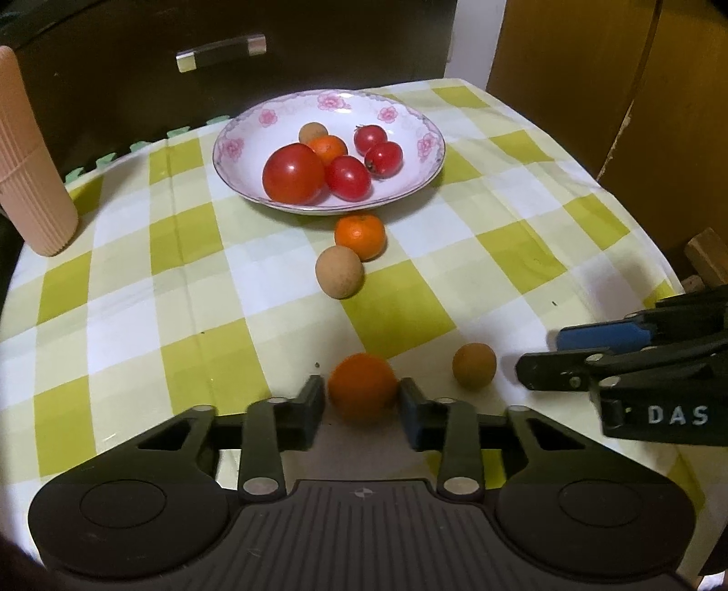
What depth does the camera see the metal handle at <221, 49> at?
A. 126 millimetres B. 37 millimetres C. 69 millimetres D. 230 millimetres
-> D
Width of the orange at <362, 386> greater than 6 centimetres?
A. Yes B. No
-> B
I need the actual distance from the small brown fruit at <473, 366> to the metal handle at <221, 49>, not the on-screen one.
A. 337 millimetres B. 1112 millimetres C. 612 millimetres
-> A
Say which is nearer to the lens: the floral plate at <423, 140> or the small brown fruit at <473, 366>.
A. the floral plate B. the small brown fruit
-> B
